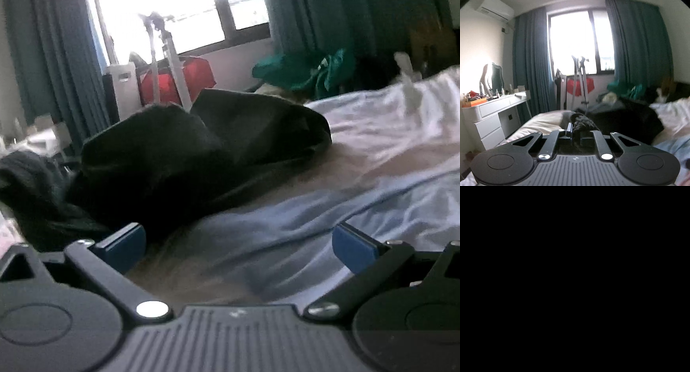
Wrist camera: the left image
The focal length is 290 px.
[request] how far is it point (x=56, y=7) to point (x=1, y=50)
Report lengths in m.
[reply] 0.618
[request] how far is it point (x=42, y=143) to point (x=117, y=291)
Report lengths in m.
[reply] 1.994
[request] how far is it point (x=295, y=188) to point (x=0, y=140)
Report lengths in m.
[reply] 2.045
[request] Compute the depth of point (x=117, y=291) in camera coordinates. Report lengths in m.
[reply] 0.068
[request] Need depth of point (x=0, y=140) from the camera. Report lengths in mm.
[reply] 1560
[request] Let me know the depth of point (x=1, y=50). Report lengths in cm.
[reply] 169.3
